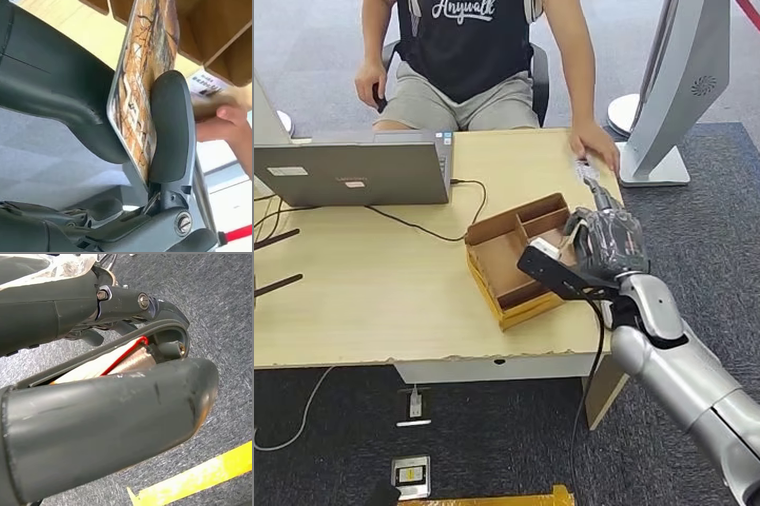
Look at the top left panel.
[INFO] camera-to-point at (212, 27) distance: 25.6 centimeters
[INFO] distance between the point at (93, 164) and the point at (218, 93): 210.8 centimeters
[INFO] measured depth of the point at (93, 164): 256.9 centimeters
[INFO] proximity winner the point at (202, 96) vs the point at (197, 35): the point at (197, 35)
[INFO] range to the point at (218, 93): 51.9 centimeters
